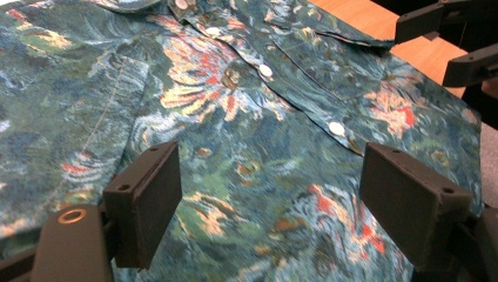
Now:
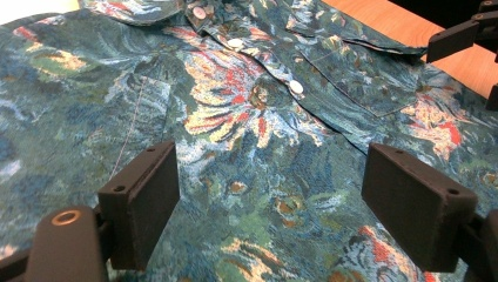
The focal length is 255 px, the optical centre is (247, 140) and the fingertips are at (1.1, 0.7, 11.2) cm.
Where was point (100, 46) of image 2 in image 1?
[86, 29]
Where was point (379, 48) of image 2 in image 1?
[349, 40]
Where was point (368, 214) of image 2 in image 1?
[317, 176]
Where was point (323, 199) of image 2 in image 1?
[279, 164]
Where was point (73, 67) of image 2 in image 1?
[59, 45]
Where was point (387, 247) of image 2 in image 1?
[330, 201]
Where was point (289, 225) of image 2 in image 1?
[246, 183]
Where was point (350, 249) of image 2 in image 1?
[297, 202]
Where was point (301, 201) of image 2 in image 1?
[259, 165]
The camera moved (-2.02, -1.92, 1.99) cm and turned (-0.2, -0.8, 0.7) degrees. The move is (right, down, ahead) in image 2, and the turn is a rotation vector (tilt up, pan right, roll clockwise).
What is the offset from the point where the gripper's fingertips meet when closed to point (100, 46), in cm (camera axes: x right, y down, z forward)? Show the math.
Match in image 1: (86, 29)
Lens distortion: small
Without the rotation = (86, 29) rotated by (0.2, 0.8, -0.7) degrees = (89, 31)
Disparity in y = 31 - 46 = -15 px
Pixels from centre = 31 - 140 = -109 px
Depth = (focal length * move down - pixels from centre * move ahead) / disparity = (255 * (-1.92) - (-109) * 1.99) / (-15) = (-489.6 - (-216.91)) / (-15) = -272.69 / (-15) = 18.2 cm
Right of the camera = (x - centre x) * depth / focal length = (100 - 247) * 18.2 / 255 = -10.5 cm
Down from the camera = (y - centre y) * depth / focal length = (46 - 140) * 18.2 / 255 = -6.7 cm
From the fingertips = (right, down, depth) - fingertips = (-10.5, -6.7, 18.2) - (1.1, 0.7, 11.2) = (-11.6, -7.4, 7.0) cm
Between the fingers? no
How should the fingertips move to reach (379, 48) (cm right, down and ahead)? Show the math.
Match in image 1: (349, 40)
Lens distortion: small
Without the rotation = (349, 40) rotated by (0.2, 0.8, -0.7) degrees = (352, 37)
Disparity in x = 352 - 379 = -27 px
Pixels from centre = 352 - 247 = 105 px
Depth = (focal length * move right - pixels from centre * move ahead) / disparity = (255 * (-2.02) - 105 * 1.99) / (-27) = (-515.1 - 208.95) / (-27) = -724.05 / (-27) = 26.8 cm
Right of the camera ≈ 14.1 cm
Down from the camera ≈ -9.7 cm
From the fingertips = (right, down, depth) - fingertips = (14.1, -9.7, 26.8) - (1.1, 0.7, 11.2) = (13.0, -10.4, 15.6) cm
Between the fingers? no
